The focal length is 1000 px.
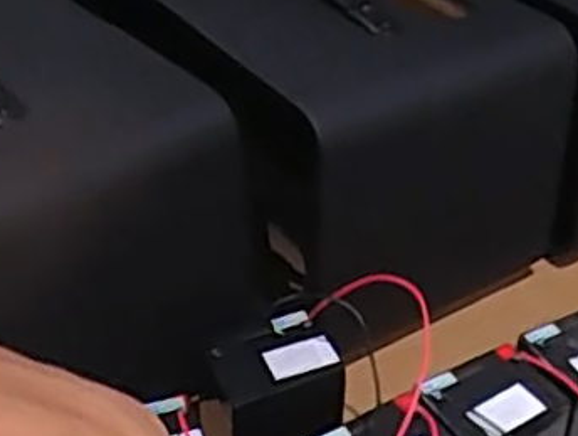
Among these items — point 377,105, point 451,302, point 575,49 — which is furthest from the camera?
point 451,302

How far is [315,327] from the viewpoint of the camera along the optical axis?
750 millimetres

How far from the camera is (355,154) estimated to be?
28.96 inches

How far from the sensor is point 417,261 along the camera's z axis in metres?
0.853

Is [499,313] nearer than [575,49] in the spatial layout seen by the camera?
No

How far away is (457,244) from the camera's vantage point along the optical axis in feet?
2.827

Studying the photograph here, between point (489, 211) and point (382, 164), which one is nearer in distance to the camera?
point (382, 164)

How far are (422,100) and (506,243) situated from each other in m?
0.209

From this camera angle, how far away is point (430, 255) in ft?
2.799

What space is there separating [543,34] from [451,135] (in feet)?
0.437

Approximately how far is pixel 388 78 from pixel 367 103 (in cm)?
4.3

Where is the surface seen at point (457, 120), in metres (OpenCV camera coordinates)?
(0.128, -0.074, 0.754)

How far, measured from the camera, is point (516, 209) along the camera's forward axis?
0.870 metres

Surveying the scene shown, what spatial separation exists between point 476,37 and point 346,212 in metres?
0.189

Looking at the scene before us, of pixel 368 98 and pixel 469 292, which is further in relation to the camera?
pixel 469 292

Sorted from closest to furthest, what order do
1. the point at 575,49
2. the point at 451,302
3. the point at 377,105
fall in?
1. the point at 377,105
2. the point at 575,49
3. the point at 451,302

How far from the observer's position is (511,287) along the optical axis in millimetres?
941

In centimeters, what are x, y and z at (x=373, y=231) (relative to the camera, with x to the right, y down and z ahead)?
(6.7, 1.1, 79.4)

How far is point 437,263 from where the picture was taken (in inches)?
34.10

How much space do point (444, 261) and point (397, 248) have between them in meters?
0.063

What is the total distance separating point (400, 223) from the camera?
802 millimetres

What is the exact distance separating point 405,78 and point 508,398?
245mm

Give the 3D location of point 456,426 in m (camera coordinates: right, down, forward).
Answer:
(0.115, 0.143, 0.694)
